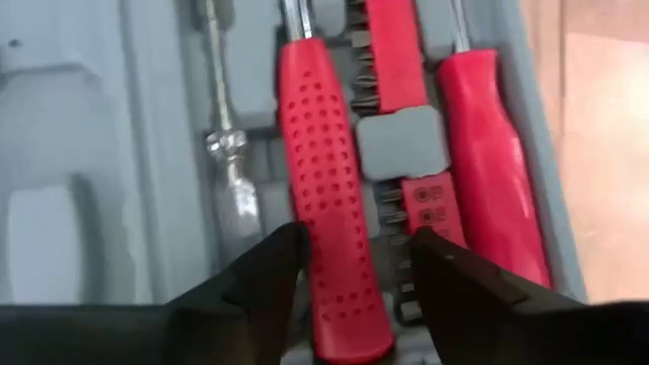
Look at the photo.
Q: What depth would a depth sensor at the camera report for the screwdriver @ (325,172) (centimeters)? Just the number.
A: 10.6
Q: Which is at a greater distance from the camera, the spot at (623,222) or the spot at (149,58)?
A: spot at (623,222)
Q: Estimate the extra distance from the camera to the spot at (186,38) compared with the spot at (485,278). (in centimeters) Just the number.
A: 4.3
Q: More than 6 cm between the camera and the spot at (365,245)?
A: Yes.
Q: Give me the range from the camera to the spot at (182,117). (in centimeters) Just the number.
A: 10.8
